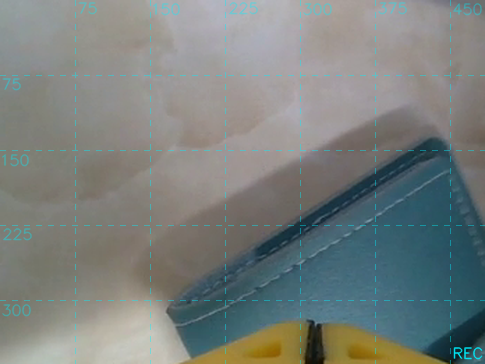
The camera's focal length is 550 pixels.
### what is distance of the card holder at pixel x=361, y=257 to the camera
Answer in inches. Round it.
The camera is 5 inches from the card holder at pixel x=361, y=257.

